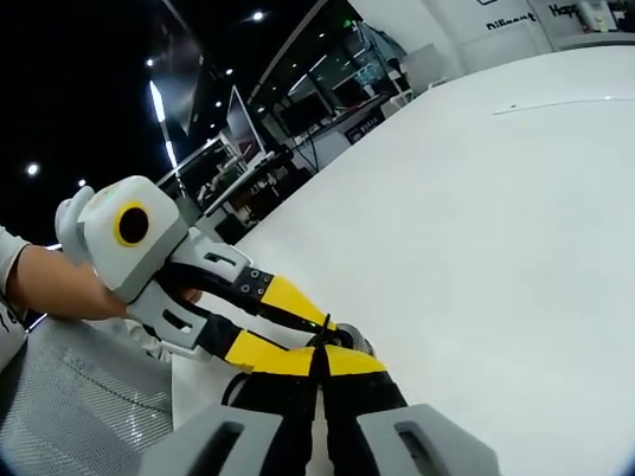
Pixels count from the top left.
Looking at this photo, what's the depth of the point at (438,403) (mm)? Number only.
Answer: 86
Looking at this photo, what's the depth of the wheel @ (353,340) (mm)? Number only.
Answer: 131
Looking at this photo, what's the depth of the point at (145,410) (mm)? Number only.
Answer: 172
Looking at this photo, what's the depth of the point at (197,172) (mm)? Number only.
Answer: 3887
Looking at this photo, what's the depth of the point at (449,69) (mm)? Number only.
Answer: 1544
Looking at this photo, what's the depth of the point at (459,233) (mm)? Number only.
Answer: 167
